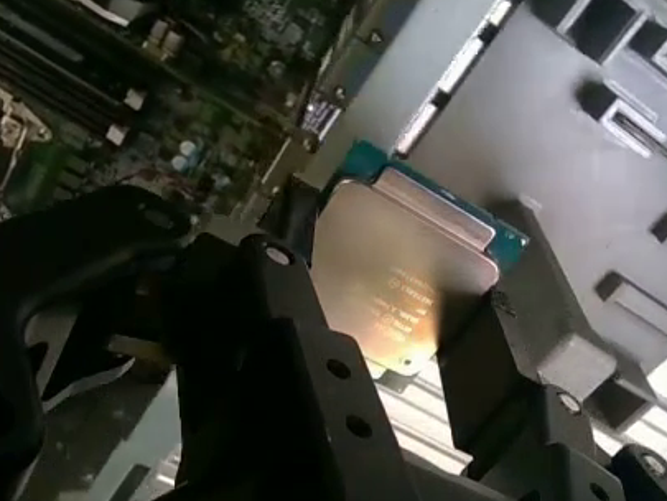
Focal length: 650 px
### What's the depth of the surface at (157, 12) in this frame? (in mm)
258 millimeters

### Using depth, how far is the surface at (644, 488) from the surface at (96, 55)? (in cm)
29.7 centimeters

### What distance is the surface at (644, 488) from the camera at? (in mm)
102 millimeters

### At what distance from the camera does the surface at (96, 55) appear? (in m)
0.314 meters

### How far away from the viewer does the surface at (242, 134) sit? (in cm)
33.3 centimeters

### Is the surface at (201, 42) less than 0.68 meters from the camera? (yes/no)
Yes

